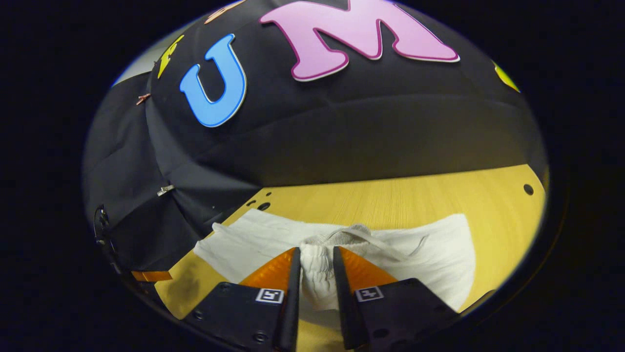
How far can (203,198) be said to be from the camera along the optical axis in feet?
2.586

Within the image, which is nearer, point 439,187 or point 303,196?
point 439,187

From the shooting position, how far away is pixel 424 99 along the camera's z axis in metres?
0.218

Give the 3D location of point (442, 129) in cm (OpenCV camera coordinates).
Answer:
(29.1, -12.8, 24.6)

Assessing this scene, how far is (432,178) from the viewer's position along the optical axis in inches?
13.41

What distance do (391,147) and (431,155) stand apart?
0.367 ft

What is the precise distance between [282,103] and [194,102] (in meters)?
0.358

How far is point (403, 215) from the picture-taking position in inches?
11.93

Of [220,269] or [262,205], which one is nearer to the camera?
[220,269]

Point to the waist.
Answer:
[318,266]

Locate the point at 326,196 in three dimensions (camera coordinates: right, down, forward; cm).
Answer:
(4.2, 5.7, 47.5)

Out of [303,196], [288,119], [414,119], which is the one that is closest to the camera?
[414,119]

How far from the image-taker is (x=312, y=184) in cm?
56.0

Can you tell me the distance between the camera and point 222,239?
0.416 metres

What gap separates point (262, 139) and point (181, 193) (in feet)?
2.499

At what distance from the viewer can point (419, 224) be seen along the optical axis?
263 millimetres

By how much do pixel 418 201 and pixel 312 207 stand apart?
291 mm

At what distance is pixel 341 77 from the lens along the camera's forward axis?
25.3 cm
